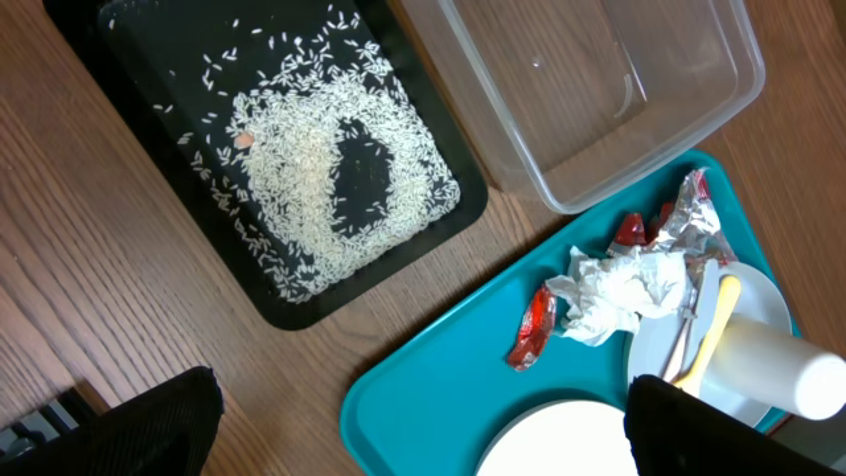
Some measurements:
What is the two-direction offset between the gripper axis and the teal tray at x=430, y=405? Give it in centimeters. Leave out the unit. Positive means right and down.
(1, 22)
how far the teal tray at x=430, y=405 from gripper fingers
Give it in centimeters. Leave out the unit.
30
